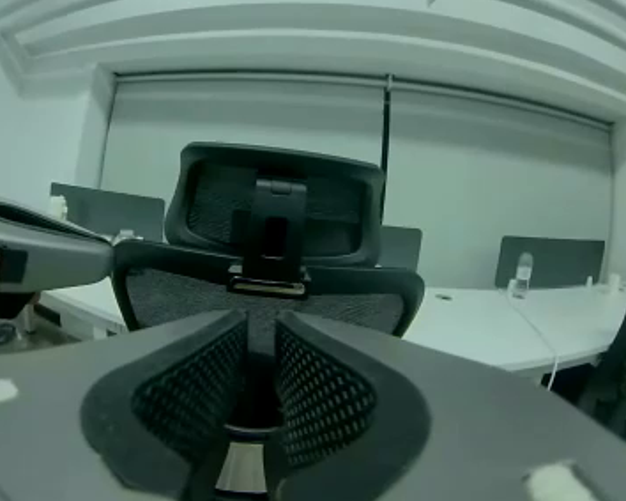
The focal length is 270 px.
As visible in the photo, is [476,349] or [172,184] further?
[172,184]

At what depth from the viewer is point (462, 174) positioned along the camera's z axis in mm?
1309

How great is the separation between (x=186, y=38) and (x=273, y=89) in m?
0.56

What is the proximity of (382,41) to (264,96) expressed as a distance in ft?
2.20

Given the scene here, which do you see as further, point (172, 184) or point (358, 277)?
point (172, 184)

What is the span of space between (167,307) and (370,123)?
4.201 feet

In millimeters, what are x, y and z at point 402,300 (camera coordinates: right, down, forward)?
(143, 81, 440)

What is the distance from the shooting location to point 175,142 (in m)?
1.29

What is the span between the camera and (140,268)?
13.86 inches

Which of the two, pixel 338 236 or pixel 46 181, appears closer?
pixel 338 236

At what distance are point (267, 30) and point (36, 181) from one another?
1.73 metres

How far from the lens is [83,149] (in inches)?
45.46

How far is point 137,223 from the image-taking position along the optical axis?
1.08 m

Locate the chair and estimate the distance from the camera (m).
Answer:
[274,209], 0.289 m

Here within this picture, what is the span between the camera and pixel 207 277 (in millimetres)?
351

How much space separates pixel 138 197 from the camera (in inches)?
41.34

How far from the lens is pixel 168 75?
119.9 cm

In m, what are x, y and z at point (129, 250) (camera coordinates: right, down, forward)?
(-0.266, 0.011, 0.341)
